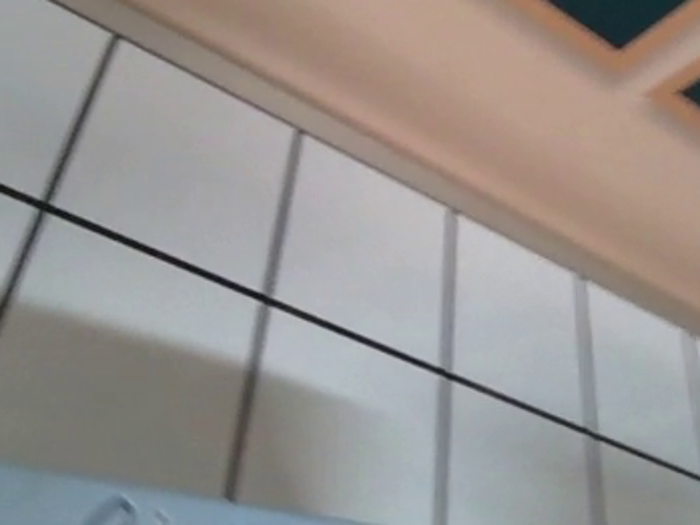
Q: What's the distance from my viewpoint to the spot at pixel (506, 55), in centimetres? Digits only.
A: 39.5
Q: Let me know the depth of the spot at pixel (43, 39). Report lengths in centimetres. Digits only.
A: 33.2
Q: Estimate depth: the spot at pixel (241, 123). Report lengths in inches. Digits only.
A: 14.9
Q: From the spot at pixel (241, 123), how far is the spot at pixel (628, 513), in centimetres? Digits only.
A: 28.1
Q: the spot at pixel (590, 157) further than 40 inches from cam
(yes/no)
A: no
